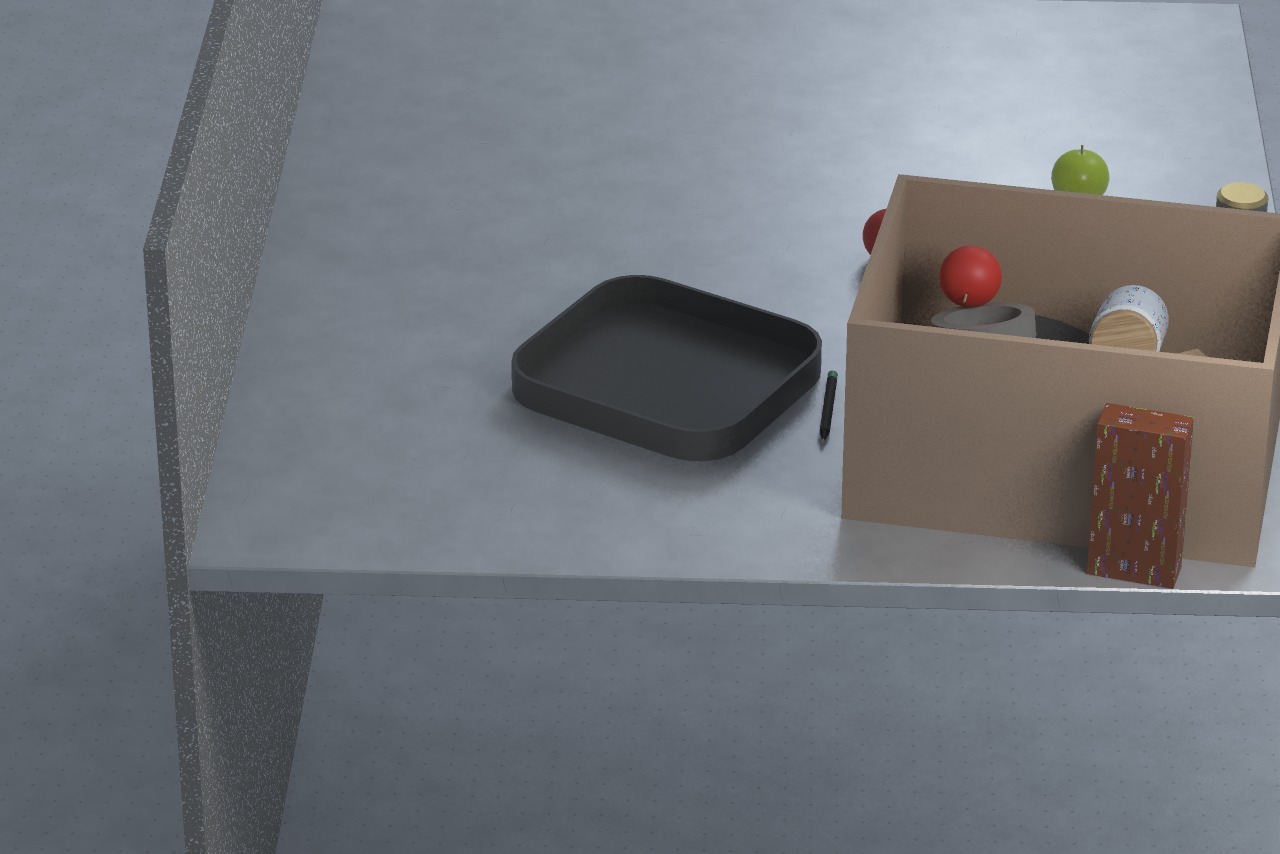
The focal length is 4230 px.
Distance of the jar at 1131,320 from camera < 5 m? (yes/no)
=> Yes.
Is the box at 1139,495 out past 2 m from the camera? (yes/no)
=> Yes.
Between the tray at 667,367 and the surface at 469,639, which is nearer the lens?
=> The tray at 667,367.
